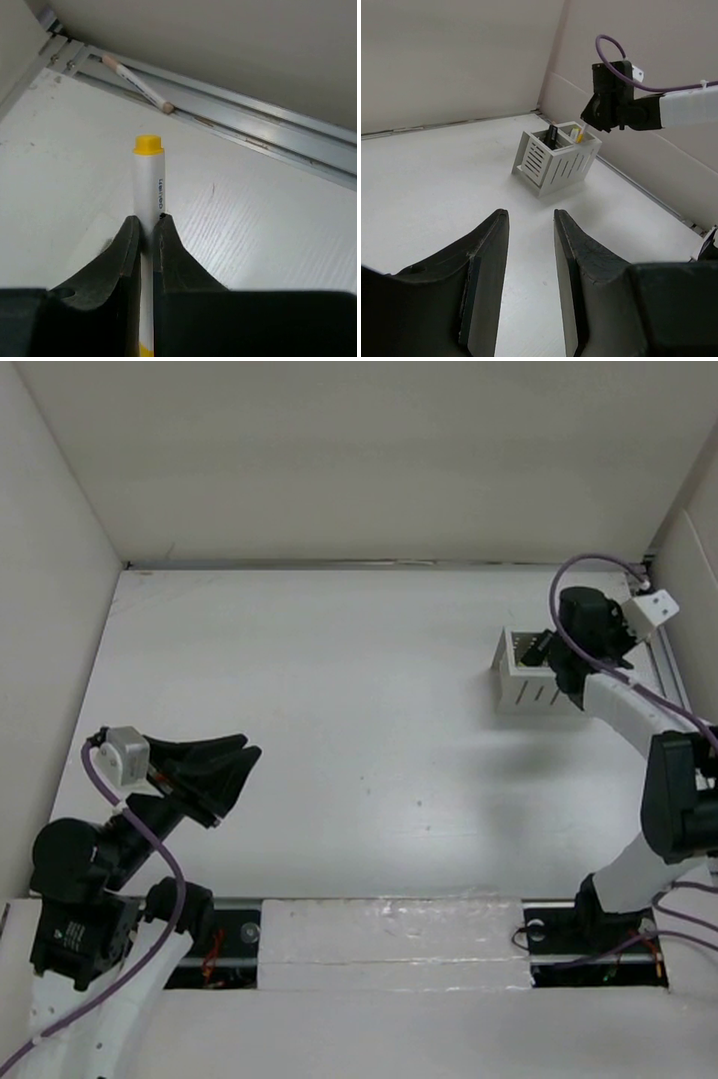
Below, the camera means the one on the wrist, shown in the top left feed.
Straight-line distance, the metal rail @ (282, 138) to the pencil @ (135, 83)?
17.8 cm

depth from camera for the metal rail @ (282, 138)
35.2 cm

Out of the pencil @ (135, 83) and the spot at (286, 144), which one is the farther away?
the pencil @ (135, 83)

